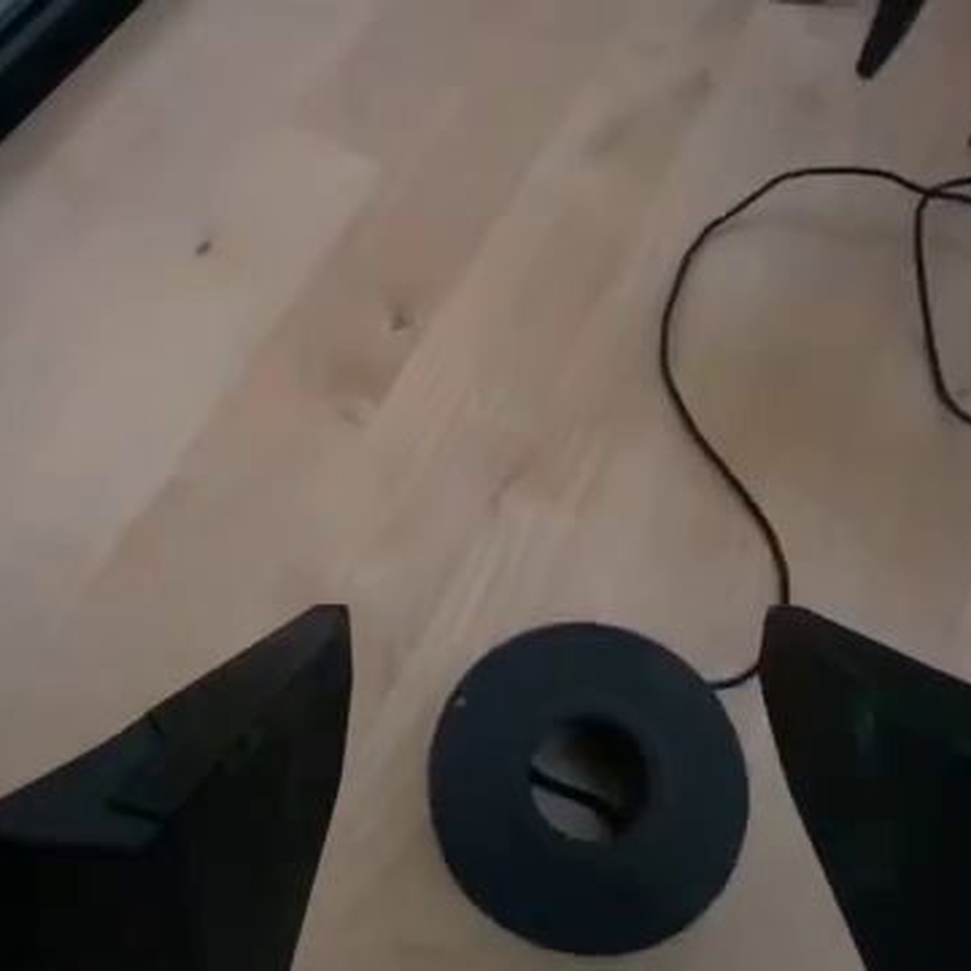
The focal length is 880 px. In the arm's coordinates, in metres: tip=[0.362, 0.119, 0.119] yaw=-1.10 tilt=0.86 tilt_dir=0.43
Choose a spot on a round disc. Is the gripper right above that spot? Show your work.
Round disc: pixel (494, 837)
Going straight down, the gripper lands at: (503, 784)
Error right in the picture ≈ -0.002 m
Error up in the picture ≈ -0.010 m
Picture right, in the arm's axes = (cos(yaw), sin(yaw)) = (cos(-1.10), sin(-1.10)) = (0.454, -0.891)
Picture up, in the arm's axes = (-sin(yaw), cos(yaw)) = (0.891, 0.454)
Move = error right · picture right + error up · picture up = -0.002 · (0.454, -0.891) + (-0.010) · (0.891, 0.454) = (-0.010, -0.003) m
New position = tip + move = (0.362, 0.119) + (-0.010, -0.003) = (0.352, 0.116) m
Length of the move = √((-0.010)² + (-0.003)²) = 0.010 m
Lined up (within 0.02 m)? 0.010 < 0.02, so yes
